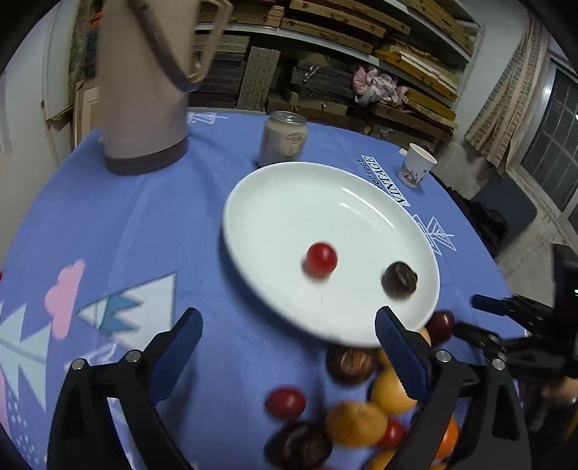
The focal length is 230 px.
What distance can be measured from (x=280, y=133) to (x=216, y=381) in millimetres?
291

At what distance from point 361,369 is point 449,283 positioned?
223 millimetres

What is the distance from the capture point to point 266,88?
1.078 metres

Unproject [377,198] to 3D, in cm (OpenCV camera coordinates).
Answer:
(13.2, -5.6, 31.7)

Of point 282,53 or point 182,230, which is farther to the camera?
point 282,53

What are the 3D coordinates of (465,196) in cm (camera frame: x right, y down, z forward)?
(127.8, -29.6, 124.5)

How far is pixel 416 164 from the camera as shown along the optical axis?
0.408 m

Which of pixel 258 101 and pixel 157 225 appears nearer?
pixel 157 225

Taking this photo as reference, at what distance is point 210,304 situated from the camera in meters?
0.179

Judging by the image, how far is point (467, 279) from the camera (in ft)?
0.932

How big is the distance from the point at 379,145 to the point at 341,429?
2.154 ft

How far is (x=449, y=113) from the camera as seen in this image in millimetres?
1129

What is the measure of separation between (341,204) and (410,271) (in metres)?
0.136

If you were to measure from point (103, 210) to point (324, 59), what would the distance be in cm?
131.5

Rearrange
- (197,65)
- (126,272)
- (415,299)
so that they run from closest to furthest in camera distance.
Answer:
(126,272) → (415,299) → (197,65)

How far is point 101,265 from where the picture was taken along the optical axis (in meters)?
0.168

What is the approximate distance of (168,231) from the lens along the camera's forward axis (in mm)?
219

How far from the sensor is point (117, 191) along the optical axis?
9.48 inches

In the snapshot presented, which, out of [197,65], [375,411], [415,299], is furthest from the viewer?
[197,65]

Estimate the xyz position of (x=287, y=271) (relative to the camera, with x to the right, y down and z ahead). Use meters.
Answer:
(-0.001, 0.035, 0.212)

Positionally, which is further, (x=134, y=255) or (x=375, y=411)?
(x=134, y=255)

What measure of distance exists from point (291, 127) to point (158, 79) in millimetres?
193

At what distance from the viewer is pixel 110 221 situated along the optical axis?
0.679 ft
